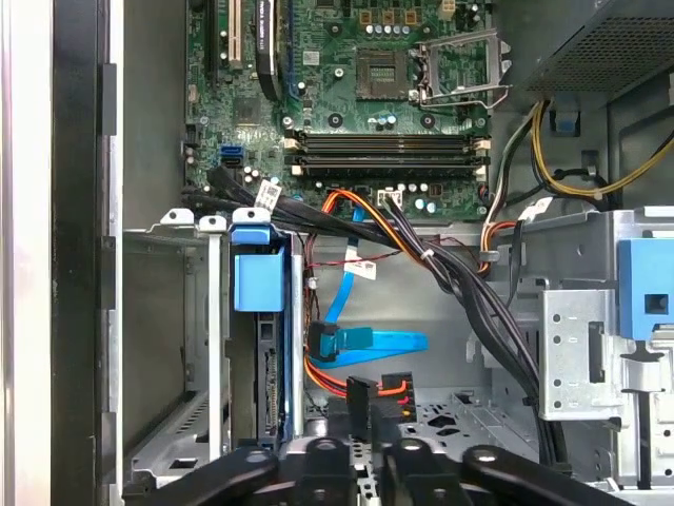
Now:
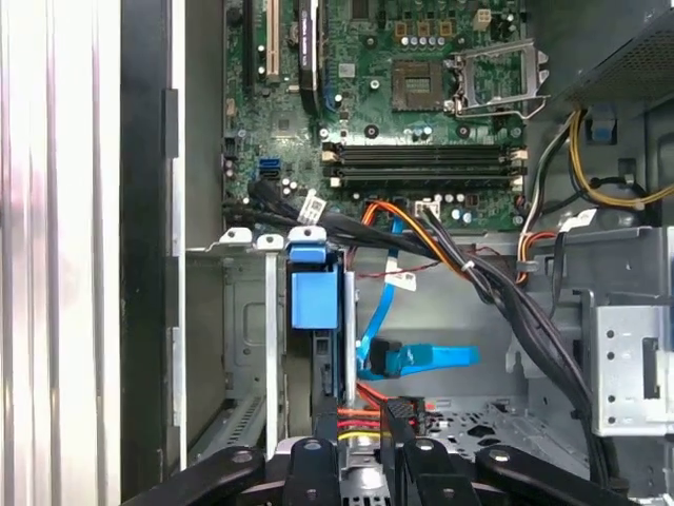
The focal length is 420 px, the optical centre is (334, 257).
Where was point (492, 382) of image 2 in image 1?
[454, 372]
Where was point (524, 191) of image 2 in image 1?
[488, 181]
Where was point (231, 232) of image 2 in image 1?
[172, 213]
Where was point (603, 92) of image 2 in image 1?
[564, 82]
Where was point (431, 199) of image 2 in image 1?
[393, 188]
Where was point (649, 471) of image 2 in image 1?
[596, 455]
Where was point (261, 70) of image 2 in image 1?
[223, 56]
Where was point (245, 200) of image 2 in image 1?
[206, 188]
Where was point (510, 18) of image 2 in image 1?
[474, 8]
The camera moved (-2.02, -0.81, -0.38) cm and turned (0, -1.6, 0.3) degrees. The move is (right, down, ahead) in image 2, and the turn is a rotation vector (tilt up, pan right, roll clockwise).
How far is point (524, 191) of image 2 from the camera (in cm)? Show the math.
Match in image 1: (488, 181)
Lens distortion: small
With the camera's turn undone = (488, 181) rotated by (0, 1.6, -0.3) degrees = (501, 179)
Disparity in x = 501 - 524 = -23 px
Pixels from centre = 501 - 334 = 167 px
Depth = (focal length × move right - pixels from centre × move ahead) / disparity = (420 × (-2.02) - 167 × (-0.38)) / (-23) = (-848.4 - (-63.46)) / (-23) = -784.94 / (-23) = 34.1 cm
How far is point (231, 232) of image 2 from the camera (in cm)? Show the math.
Match in image 1: (172, 213)
Lens distortion: small
With the camera's turn undone = (172, 213) rotated by (0, 1.6, -0.3) degrees = (185, 214)
Disparity in x = 185 - 231 = -46 px
Pixels from centre = 185 - 334 = -149 px
Depth = (focal length × move right - pixels from centre × move ahead) / disparity = (420 × (-2.02) - (-149) × (-0.38)) / (-46) = (-848.4 - 56.62) / (-46) = -905.02 / (-46) = 19.7 cm
